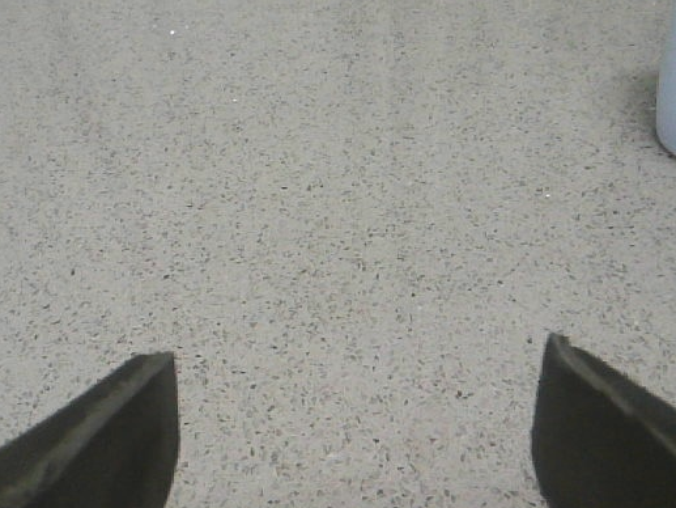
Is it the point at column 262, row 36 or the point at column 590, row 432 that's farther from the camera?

The point at column 262, row 36

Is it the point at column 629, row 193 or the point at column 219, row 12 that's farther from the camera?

The point at column 219, row 12

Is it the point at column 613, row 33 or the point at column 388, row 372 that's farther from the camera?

The point at column 613, row 33

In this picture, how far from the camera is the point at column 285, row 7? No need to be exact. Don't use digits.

Nineteen inches

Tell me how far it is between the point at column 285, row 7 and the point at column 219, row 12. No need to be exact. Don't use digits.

Two inches

